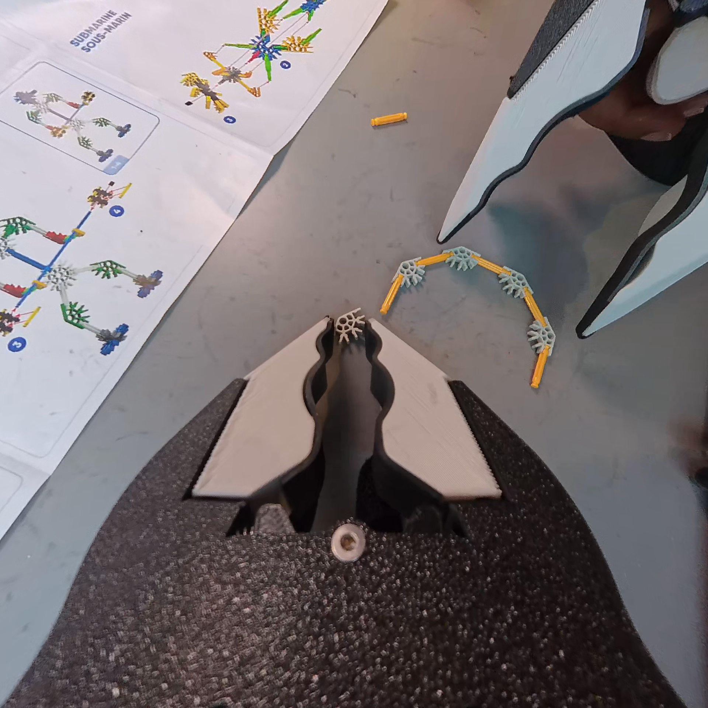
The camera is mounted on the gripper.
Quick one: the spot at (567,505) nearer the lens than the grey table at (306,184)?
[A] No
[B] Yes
B
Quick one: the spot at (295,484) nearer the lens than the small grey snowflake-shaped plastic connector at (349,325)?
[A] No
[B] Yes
B
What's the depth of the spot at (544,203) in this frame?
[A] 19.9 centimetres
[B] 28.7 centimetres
A
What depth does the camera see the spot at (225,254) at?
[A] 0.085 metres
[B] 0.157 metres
B
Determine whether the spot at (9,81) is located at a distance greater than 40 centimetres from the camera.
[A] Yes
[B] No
B
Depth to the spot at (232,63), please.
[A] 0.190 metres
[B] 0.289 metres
A
